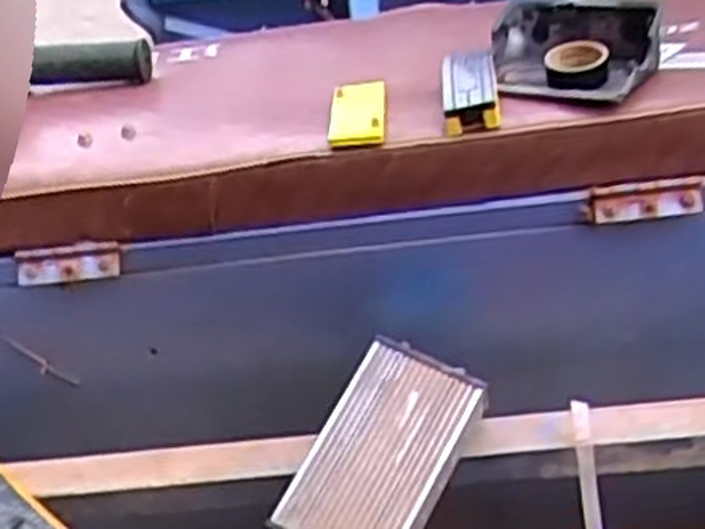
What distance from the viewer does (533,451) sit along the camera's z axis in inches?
27.05

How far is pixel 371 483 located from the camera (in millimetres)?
646

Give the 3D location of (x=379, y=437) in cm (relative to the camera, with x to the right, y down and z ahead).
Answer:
(1.8, 11.2, 65.8)

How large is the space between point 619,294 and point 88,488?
40.0 centimetres

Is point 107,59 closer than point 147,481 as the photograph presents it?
No

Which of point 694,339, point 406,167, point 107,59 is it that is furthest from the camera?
point 107,59

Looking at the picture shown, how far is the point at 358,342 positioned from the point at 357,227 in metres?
0.103

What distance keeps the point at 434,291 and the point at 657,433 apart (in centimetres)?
18.2

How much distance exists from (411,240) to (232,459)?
0.199 m

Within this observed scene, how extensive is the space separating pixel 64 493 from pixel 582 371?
387mm

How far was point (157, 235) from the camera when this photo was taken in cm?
70.5

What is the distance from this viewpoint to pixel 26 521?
658 millimetres

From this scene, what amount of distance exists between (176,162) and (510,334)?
0.275m

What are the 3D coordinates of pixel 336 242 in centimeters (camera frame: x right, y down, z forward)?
(-1.1, -1.6, 70.8)

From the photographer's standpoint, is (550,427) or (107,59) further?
(107,59)

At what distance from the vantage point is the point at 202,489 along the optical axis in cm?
70.3

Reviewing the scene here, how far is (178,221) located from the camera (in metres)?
0.701

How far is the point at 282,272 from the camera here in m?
0.722

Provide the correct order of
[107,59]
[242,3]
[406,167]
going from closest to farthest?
[406,167] < [107,59] < [242,3]

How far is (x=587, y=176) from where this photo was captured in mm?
684

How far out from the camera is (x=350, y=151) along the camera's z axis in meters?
0.675

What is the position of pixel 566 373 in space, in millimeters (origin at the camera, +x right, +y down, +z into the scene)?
(163, 83, 772)
